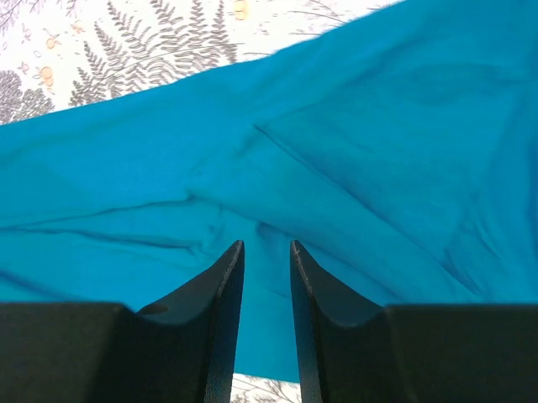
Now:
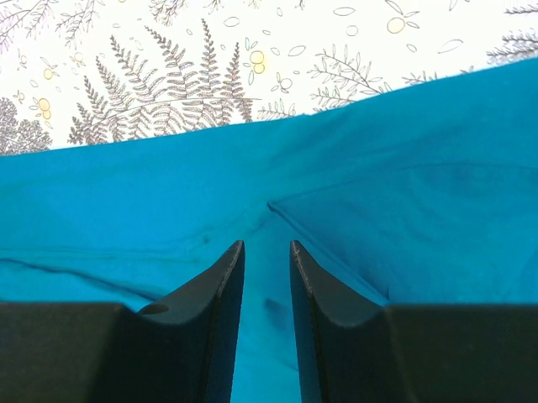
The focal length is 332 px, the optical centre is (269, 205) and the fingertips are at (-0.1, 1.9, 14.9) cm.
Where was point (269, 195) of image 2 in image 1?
[256, 120]
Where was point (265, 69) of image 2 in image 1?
[247, 15]
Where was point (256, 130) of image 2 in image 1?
[242, 70]
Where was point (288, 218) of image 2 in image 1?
[274, 139]
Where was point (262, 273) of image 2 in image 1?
[253, 197]
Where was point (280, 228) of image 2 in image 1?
[267, 150]
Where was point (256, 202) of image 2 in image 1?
[244, 127]
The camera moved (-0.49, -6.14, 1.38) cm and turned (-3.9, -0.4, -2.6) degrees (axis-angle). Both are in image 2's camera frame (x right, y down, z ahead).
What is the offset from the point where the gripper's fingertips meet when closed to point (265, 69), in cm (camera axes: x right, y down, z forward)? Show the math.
In image 1: (247, 15)
Lens distortion: small
Corrected for the turn = (247, 15) rotated by (3.9, 0.4, 2.6) degrees = (258, -17)
Shift in y = -17 − 69 = -86 px
Pixels from centre = -17 − 205 = -222 px
Depth = (focal length × move down − pixels from centre × move ahead) / shift = (332 × (-6.14) − (-222) × 1.38) / (-86) = (-2038.48 − (-306.36)) / (-86) = -1732.12 / (-86) = 20.1 cm
Right of the camera = (x − centre x) × depth / focal length = (265 − 269) × 20.1 / 332 = -0.2 cm
Down from the camera = (y − centre y) × depth / focal length = (69 − 205) × 20.1 / 332 = -8.2 cm
Offset = (right, down, depth) − fingertips = (-0.2, -8.2, 20.1) − (-0.1, 1.9, 14.9) = (-0.1, -10.1, 5.2) cm
Between the fingers? no
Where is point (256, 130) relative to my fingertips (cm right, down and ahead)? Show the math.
In image 1: (242, 70)
Lens distortion: small
Corrected for the turn = (242, 70) rotated by (3.9, 0.4, 2.6) degrees = (250, 42)
Shift in y = 42 − 130 = -88 px
Pixels from centre = 42 − 205 = -163 px
Depth = (focal length × move down − pixels from centre × move ahead) / shift = (332 × (-6.14) − (-163) × 1.38) / (-88) = (-2038.48 − (-224.94)) / (-88) = -1813.54 / (-88) = 20.6 cm
Right of the camera = (x − centre x) × depth / focal length = (256 − 269) × 20.6 / 332 = -0.8 cm
Down from the camera = (y − centre y) × depth / focal length = (130 − 205) × 20.6 / 332 = -4.7 cm
Offset = (right, down, depth) − fingertips = (-0.8, -4.7, 20.6) − (-0.1, 1.9, 14.9) = (-0.7, -6.6, 5.7) cm
Between the fingers? no
